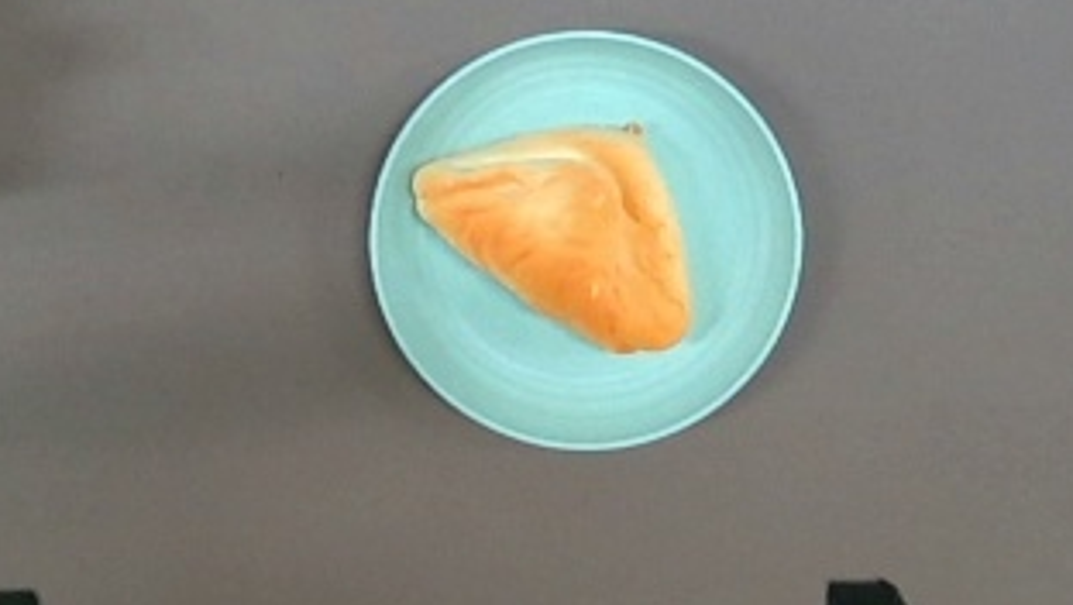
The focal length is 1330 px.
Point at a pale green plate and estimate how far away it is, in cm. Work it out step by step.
Location: (534, 383)
Opposite edges: (369, 240), (799, 240)
Size in the image = 799 - 369 = 430 px
Real size ≈ 20.1 cm
Depth = focal length × real size / size in the image = 1330 × 20.1 / 430 = 62.2 cm
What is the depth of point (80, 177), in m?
0.643
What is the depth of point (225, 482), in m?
0.665
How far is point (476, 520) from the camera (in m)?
0.663
